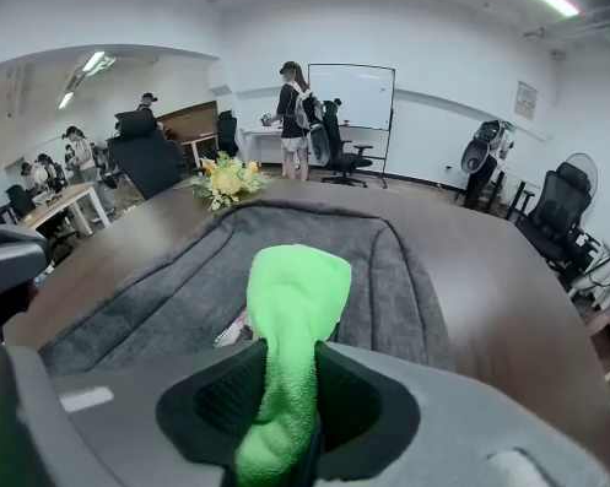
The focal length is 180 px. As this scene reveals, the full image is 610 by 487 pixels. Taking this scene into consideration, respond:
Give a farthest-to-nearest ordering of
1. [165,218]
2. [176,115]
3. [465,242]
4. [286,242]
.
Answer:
[176,115], [165,218], [465,242], [286,242]

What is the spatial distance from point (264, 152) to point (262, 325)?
3745 mm

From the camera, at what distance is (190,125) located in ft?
10.478

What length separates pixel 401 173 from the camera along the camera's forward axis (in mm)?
2924

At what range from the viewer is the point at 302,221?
0.292 metres

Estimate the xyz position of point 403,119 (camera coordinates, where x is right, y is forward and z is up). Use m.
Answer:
(1.535, 2.423, 1.917)

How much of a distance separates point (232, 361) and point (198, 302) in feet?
0.430

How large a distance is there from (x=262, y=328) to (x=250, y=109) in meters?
3.753

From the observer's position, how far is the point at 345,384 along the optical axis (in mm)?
69

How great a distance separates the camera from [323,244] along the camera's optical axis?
0.253 m

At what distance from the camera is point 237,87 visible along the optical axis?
2.571 metres

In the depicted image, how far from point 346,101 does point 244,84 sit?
1768mm

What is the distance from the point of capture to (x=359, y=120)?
2.398m

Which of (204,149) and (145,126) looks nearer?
(145,126)

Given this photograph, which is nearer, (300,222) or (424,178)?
(300,222)

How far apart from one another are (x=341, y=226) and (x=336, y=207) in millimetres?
36

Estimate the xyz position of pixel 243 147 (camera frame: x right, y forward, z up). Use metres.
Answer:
(-1.087, 3.049, 1.742)

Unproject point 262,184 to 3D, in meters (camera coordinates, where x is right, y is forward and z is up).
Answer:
(-0.123, 0.518, 0.172)

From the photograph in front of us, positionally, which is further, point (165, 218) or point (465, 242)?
point (165, 218)

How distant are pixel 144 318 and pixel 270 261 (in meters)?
0.151

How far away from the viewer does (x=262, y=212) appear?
296mm

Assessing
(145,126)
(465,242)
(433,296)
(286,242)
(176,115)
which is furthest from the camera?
(176,115)

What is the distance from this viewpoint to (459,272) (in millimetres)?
257
